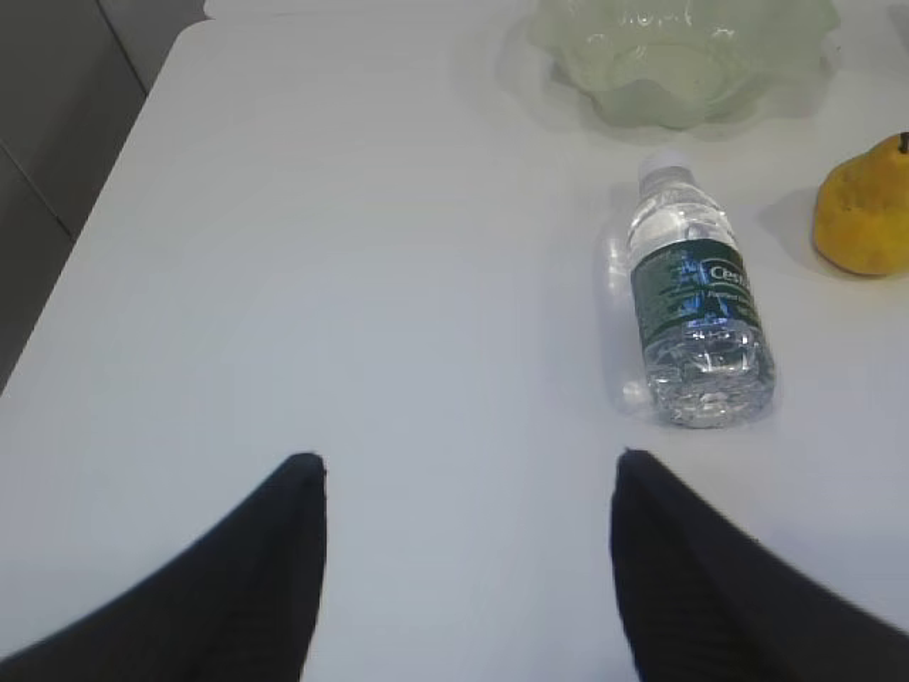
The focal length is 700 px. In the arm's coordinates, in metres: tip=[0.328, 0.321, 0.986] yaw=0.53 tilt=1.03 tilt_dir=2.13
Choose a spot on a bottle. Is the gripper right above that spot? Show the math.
Bottle: pixel (708, 361)
Where the gripper would land: below the picture
Error right in the picture ≈ 0.106 m
Error up in the picture ≈ 0.136 m
Picture right, in the arm's axes = (cos(yaw), sin(yaw)) = (cos(0.53), sin(0.53)) = (0.863, 0.506)
Picture up, in the arm's axes = (-sin(yaw), cos(yaw)) = (-0.506, 0.863)
Move = error right * picture right + error up * picture up = 0.106 * (0.863, 0.506) + 0.136 * (-0.506, 0.863) = (0.023, 0.171) m
New position = tip + move = (0.328, 0.321) + (0.023, 0.171) = (0.351, 0.492) m
Length of the move = sqrt(0.023^2 + 0.171^2) = 0.173 m
Lined up (within 0.02 m)? 0.173 >= 0.02, so no
